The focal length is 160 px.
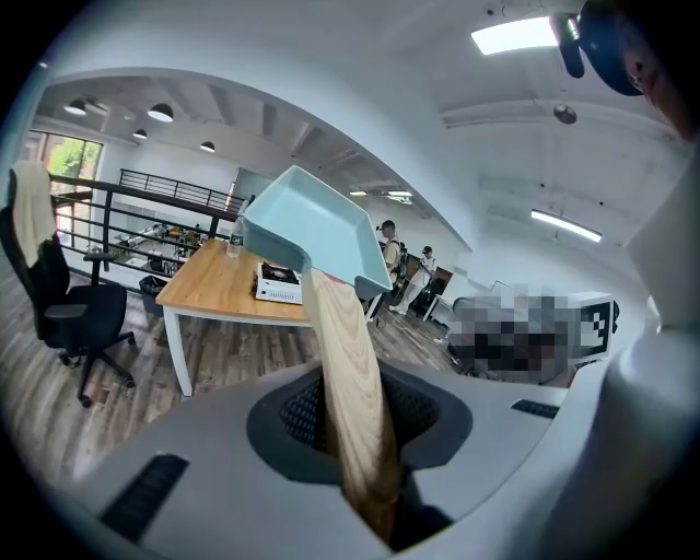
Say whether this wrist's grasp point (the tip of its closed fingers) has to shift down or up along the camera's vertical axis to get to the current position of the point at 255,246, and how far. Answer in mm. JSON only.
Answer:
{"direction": "up", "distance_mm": 82}

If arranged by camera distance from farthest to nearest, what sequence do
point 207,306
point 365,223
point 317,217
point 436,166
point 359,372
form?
point 436,166
point 207,306
point 365,223
point 317,217
point 359,372

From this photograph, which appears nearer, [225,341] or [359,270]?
[359,270]

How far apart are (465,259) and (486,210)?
4.413 feet

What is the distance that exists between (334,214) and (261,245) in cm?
18.0

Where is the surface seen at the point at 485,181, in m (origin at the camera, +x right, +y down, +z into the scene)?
(2.631, -1.919, 2.426)

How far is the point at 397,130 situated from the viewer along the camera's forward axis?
158.7cm

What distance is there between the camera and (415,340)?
8.977 feet

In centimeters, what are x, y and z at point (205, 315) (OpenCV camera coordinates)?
(-59.5, 15.1, 54.1)

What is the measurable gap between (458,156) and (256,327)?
12.749 feet

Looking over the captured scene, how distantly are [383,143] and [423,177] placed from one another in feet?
2.661

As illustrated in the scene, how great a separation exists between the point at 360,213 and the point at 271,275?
0.751 m

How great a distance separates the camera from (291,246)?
133 mm

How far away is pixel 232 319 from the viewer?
61.1 centimetres

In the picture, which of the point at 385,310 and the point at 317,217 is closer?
the point at 317,217

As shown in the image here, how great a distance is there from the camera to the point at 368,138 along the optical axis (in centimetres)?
146.3

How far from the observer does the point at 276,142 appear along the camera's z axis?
4482 mm

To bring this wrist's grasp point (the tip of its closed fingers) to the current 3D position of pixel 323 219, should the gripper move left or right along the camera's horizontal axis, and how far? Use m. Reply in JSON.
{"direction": "left", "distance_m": 0.052}

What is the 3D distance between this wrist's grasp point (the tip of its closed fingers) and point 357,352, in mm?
16

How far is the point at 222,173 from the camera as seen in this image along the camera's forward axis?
4.273m

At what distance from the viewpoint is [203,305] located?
535 mm

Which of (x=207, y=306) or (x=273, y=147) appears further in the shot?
(x=273, y=147)

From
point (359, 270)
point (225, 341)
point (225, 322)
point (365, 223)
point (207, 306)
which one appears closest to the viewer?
point (359, 270)

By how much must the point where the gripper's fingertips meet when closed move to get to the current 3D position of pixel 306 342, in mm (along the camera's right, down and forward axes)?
(-485, 647, 1596)

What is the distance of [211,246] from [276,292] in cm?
78.7

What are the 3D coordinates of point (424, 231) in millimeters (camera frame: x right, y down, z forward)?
(2350, -1505, 4872)

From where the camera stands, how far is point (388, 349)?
7.160ft
